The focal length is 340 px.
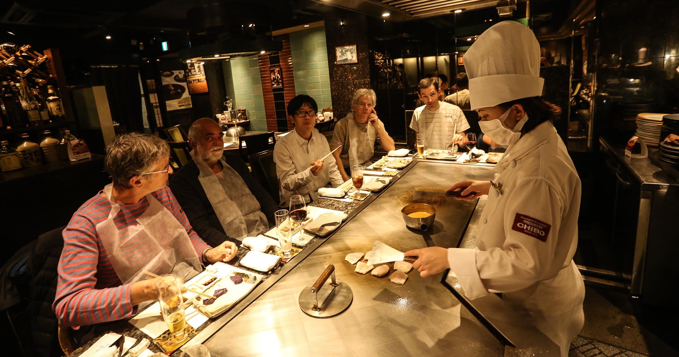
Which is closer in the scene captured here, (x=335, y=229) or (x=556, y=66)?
(x=335, y=229)

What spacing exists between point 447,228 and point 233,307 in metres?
1.11

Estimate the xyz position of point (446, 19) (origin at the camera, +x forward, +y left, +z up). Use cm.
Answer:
(525, -165, 245)

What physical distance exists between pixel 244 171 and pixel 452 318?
2.11 metres

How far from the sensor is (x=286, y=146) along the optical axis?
3.13 m

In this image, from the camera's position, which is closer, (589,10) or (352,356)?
(352,356)

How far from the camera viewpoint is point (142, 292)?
4.51 ft

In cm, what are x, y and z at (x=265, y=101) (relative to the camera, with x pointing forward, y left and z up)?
(975, 211, 220)

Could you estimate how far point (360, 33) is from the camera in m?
6.01

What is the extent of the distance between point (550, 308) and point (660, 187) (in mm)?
1842

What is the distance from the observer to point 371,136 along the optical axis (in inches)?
169

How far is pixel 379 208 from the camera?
2096mm

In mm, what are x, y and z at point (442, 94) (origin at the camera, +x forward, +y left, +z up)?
(5262, -1600, 1301)

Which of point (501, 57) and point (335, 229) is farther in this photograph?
point (335, 229)

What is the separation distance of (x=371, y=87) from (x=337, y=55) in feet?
3.00

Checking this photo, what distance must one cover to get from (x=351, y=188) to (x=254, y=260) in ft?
3.74

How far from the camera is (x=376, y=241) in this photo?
1646 mm

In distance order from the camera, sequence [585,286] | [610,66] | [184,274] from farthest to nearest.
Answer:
[610,66]
[585,286]
[184,274]

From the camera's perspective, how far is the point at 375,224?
1878 millimetres

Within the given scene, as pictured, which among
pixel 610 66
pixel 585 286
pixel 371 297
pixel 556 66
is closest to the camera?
pixel 371 297

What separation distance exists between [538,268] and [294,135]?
7.96ft

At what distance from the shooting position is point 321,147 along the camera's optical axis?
3359mm

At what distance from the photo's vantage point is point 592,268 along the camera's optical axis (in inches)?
123
